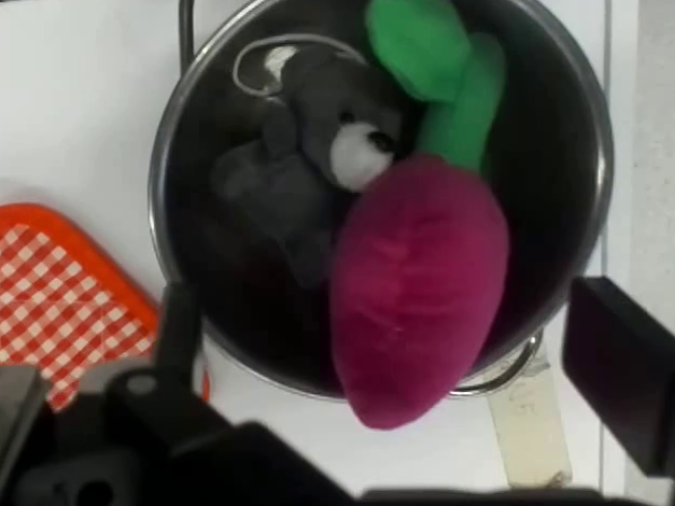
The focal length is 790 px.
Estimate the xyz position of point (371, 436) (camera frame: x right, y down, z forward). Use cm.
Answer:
(1.2, 6.8, 29.6)

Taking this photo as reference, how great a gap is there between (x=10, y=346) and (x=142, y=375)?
16.1 cm

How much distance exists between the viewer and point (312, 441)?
0.964 ft

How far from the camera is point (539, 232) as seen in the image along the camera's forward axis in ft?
0.755

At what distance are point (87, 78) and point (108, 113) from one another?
0.013 metres

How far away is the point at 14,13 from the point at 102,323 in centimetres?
10.2

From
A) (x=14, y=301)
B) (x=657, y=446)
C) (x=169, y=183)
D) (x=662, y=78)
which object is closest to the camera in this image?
(x=657, y=446)

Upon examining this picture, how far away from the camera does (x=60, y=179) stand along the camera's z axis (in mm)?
247

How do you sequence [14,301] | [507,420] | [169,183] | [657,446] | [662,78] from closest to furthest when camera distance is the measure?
[657,446] < [169,183] < [14,301] < [507,420] < [662,78]

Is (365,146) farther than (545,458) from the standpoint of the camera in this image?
No

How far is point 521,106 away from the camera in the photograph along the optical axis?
231 millimetres

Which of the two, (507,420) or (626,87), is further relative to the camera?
(507,420)

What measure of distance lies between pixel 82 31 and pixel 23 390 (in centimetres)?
15.4

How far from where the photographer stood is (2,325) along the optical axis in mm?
255

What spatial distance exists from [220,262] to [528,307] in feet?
0.290

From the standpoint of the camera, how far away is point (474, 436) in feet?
0.987

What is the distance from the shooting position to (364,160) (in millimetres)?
221

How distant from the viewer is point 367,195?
0.218 metres

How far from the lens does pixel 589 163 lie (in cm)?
21.4

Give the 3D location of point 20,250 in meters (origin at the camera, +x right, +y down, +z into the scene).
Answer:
(-0.102, -0.001, 0.245)

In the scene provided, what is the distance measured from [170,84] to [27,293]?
84 millimetres

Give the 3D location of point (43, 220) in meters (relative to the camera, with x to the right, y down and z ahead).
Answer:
(-0.094, -0.010, 0.244)

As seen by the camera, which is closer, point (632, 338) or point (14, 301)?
point (632, 338)
